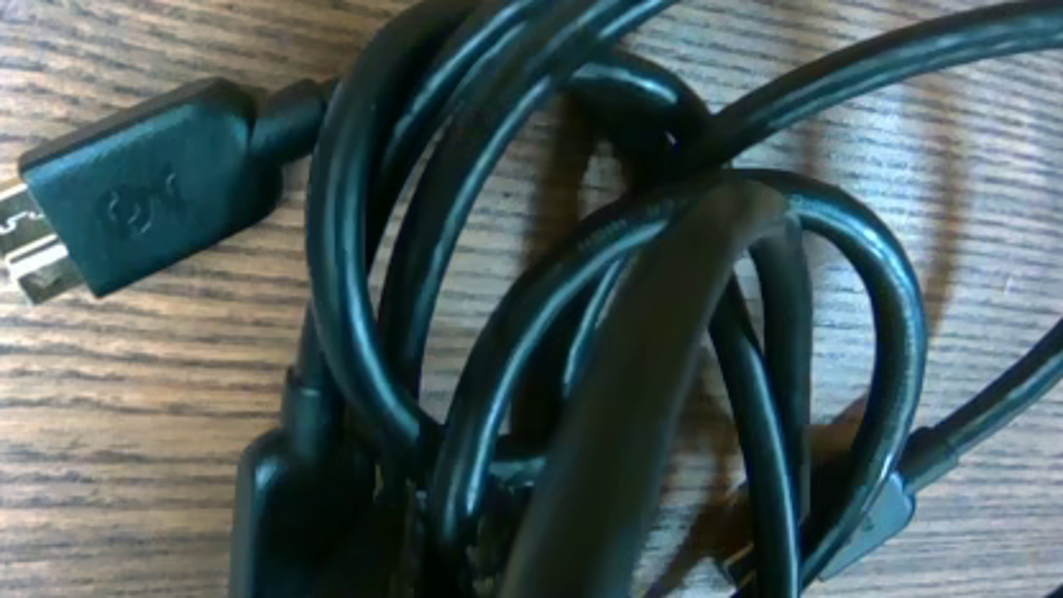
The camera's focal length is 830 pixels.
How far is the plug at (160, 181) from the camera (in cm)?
8.6
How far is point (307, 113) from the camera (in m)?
0.085
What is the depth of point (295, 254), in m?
0.095
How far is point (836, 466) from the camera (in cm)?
12.0
